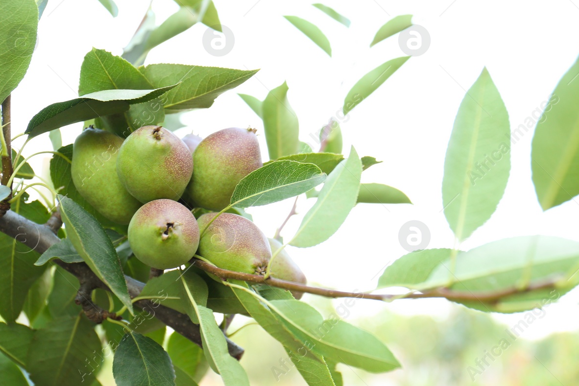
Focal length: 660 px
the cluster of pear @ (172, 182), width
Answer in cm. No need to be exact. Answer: 9 centimeters.
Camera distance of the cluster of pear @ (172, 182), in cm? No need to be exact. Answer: 40 centimeters.
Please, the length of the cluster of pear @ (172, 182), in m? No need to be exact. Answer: 0.16 meters.
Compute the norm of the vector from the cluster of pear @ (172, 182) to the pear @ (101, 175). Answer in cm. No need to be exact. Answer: 5 centimeters.
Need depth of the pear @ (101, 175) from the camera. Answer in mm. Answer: 419 millimeters.
